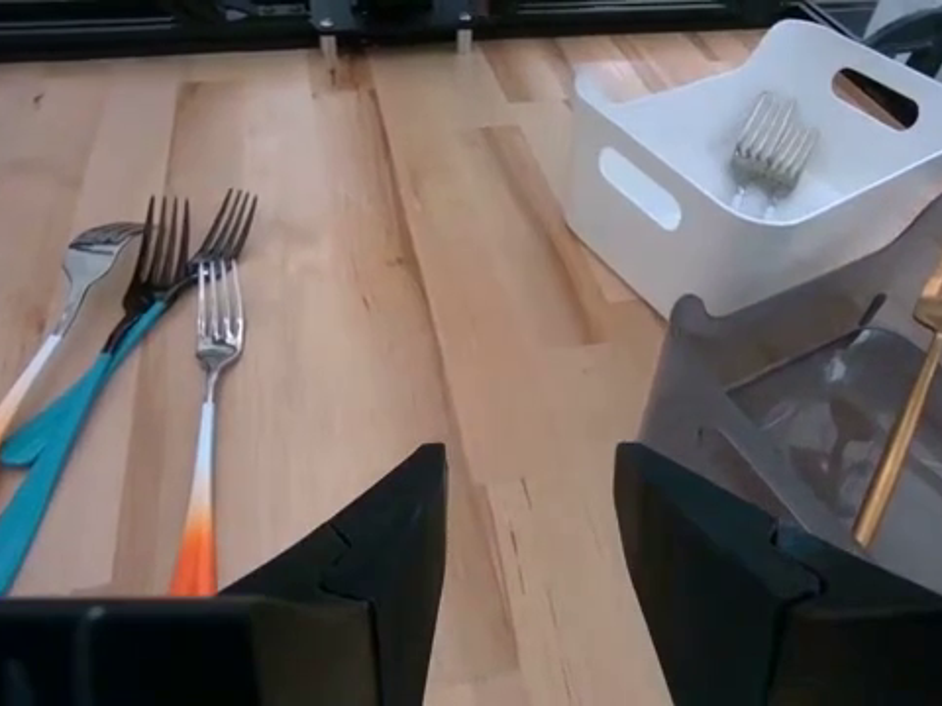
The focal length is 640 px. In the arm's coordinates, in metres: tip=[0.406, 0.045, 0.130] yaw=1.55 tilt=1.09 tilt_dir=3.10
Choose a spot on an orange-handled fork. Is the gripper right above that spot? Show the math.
Orange-handled fork: at (774, 144)
Where the gripper would land: (489, 691)
Error right in the picture ~ 0.176 m
Error up in the picture ~ 0.302 m
Picture right, in the arm's axes = (cos(yaw), sin(yaw)) = (cos(1.55), sin(1.55)) = (0.021, 1.000)
Picture up, in the arm's axes = (-sin(yaw), cos(yaw)) = (-1.000, 0.021)
Move = error right * picture right + error up * picture up = 0.176 * (0.021, 1.000) + 0.302 * (-1.000, 0.021) = (-0.298, 0.182) m
New position = tip + move = (0.406, 0.045) + (-0.298, 0.182) = (0.108, 0.227) m
Distance to move = sqrt((-0.298)**2 + 0.182**2) = 0.349 m
Lined up (within 0.02 m)? 0.349 >= 0.02, so no
